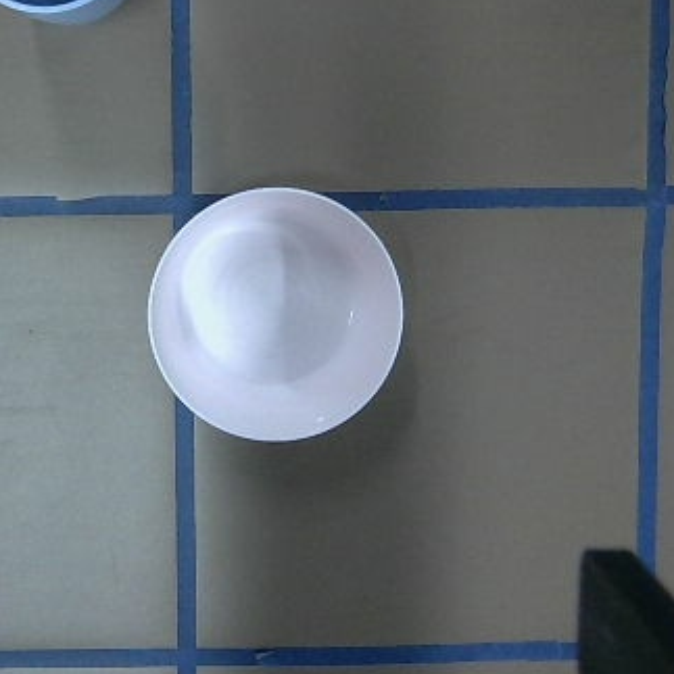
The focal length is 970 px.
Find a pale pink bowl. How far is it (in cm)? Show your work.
Location: (274, 316)
Edges: (149, 315), (403, 315)
Size in pixels = 403 - 149 = 254 px
True size ≈ 12.0 cm
Depth = focal length * true size / size in pixels = 970 * 12.0 / 254 = 45.8 cm
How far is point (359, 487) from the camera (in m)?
0.503
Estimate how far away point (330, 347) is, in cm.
49.3
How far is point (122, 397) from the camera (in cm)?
50.1
